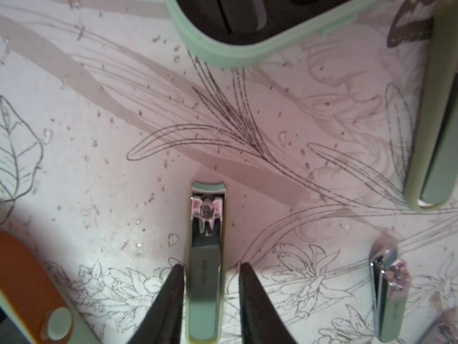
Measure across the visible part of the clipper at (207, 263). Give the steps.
Real span ≈ 1.6 cm
Edges: (187, 263), (222, 263)
Apparent span = 222 − 187 = 35 px
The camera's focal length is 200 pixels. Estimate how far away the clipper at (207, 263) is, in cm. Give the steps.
Depth = focal length × real span ÷ apparent span = 200 × 1.6 ÷ 35 = 9.1 cm
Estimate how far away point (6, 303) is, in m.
0.081
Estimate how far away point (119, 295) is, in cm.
10.4
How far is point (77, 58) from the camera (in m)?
0.082
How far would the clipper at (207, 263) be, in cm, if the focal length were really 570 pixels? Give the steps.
Depth = focal length × real span ÷ apparent span = 570 × 1.6 ÷ 35 = 26.1 cm
